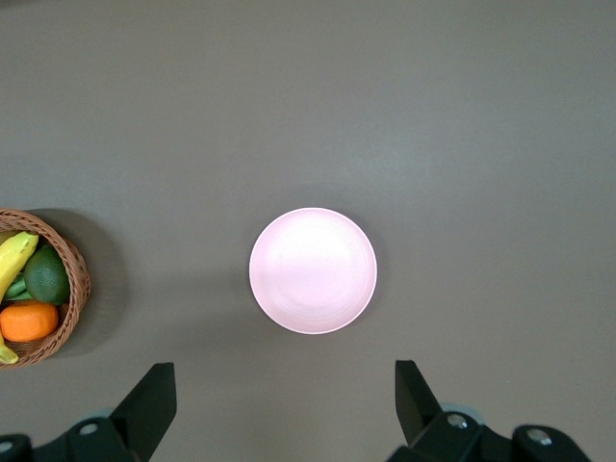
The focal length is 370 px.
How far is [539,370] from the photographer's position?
59.3 cm

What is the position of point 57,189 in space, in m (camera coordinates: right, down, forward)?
(-0.419, -0.072, 0.611)

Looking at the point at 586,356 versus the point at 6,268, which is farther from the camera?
the point at 586,356

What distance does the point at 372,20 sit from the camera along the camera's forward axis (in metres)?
0.573

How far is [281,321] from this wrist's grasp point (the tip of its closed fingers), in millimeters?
431

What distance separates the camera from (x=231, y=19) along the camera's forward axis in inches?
22.95

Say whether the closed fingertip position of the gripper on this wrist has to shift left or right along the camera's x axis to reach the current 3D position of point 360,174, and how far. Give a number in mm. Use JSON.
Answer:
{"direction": "right", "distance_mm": 90}

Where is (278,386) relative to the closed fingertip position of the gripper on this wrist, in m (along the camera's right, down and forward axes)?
(-0.042, 0.194, 0.449)

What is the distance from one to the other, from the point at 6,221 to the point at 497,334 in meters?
0.782

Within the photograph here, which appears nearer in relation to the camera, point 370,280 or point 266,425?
point 370,280

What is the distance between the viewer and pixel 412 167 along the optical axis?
58.4 cm

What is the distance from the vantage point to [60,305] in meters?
0.587

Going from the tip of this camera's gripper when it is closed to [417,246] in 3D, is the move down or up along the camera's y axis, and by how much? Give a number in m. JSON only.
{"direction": "up", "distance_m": 0.037}

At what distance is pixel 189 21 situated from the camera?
23.07 inches

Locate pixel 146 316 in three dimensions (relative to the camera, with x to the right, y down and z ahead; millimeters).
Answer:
(-272, 139, 616)

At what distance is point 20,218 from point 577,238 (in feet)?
2.786

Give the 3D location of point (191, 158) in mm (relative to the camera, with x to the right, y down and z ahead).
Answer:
(-192, -119, 598)

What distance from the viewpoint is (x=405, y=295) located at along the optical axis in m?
0.595

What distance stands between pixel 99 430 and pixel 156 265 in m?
0.544

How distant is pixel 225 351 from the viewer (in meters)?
0.614

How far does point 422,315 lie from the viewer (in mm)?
596

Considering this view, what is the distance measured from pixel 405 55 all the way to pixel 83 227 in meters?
0.589

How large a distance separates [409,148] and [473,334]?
314mm

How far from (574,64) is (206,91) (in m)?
0.570
